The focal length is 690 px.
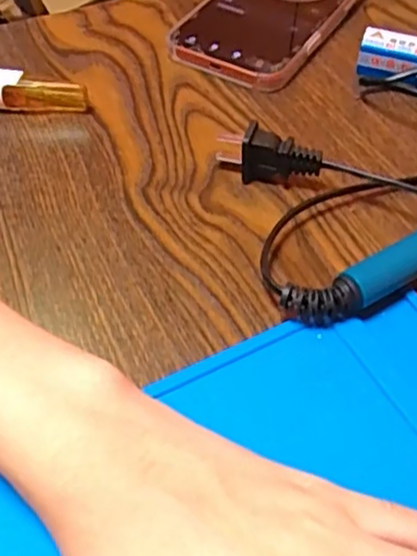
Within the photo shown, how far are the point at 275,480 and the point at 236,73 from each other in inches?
10.11

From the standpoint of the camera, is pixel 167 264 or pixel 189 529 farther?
pixel 167 264

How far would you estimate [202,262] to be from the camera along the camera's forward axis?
31.3cm

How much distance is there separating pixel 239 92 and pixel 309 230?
0.388ft

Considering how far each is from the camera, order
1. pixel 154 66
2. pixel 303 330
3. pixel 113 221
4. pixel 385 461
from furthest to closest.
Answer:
pixel 154 66, pixel 113 221, pixel 303 330, pixel 385 461

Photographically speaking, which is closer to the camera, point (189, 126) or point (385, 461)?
point (385, 461)

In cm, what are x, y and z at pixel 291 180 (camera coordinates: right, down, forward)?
(4.1, -4.9, 34.0)

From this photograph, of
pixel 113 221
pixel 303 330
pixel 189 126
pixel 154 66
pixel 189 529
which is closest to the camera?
pixel 189 529

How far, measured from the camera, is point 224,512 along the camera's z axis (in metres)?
0.207

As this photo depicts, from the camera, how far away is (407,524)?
21.7 cm

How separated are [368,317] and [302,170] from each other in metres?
0.085

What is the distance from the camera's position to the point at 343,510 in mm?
215

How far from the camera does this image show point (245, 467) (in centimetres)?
22.1

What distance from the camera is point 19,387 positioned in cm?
22.0

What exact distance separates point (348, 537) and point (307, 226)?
0.517 ft

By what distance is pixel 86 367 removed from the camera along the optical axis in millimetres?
228

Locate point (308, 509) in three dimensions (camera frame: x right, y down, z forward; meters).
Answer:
(0.030, 0.069, 0.212)

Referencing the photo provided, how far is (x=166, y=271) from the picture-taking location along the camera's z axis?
1.014ft

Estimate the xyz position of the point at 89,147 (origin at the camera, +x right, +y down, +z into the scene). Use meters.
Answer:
(-0.064, -0.071, 0.366)

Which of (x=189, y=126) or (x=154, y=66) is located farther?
(x=154, y=66)

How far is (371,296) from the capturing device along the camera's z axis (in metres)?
0.285

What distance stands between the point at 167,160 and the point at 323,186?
0.270ft

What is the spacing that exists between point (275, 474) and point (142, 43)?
1.008ft
